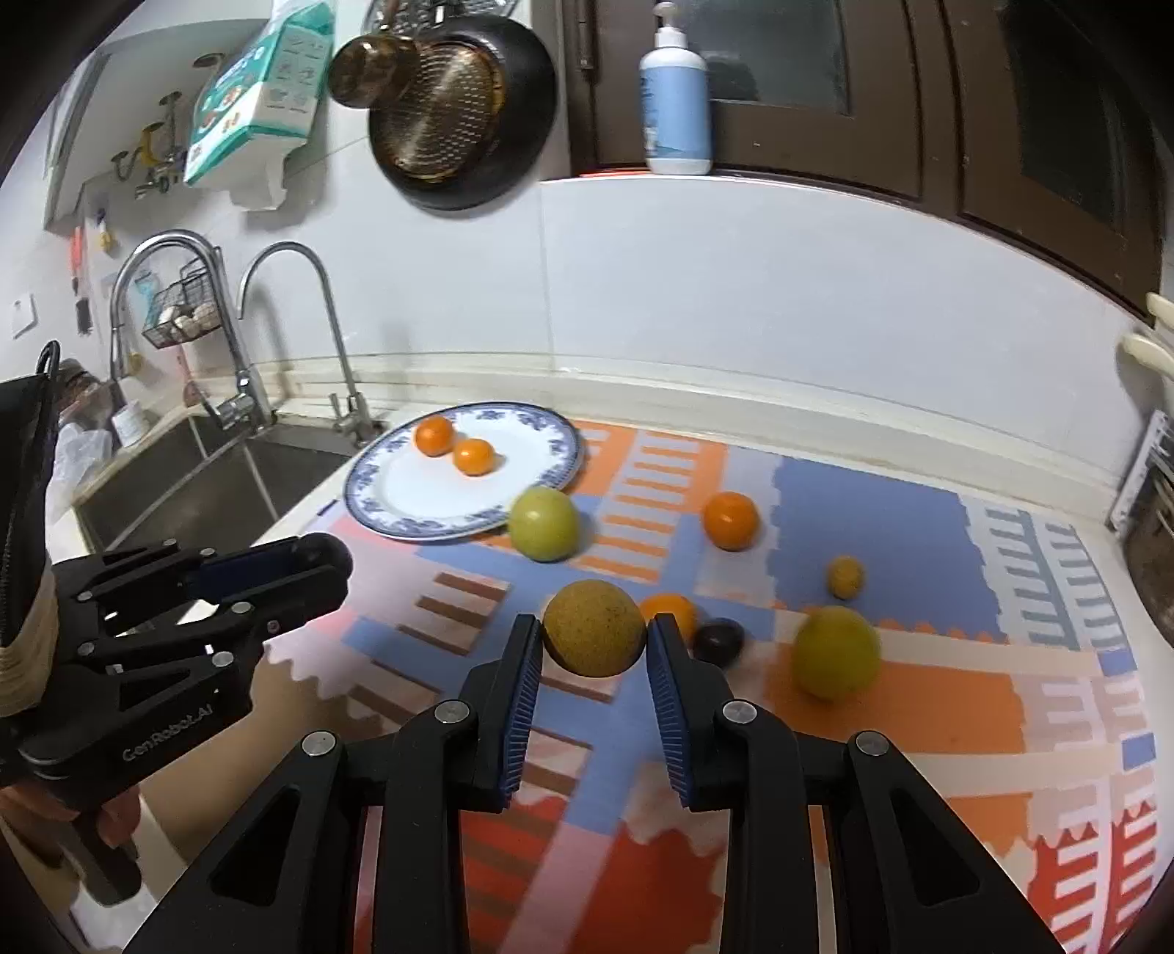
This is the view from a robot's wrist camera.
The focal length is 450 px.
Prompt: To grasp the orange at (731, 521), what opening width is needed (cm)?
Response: approx. 3.9 cm

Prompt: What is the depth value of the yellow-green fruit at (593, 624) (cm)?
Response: approx. 11.2 cm

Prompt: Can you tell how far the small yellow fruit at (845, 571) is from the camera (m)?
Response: approx. 0.251 m

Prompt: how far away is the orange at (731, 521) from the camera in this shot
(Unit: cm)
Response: approx. 28.7 cm

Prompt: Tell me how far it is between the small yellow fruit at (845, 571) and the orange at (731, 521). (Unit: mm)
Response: approx. 83 mm

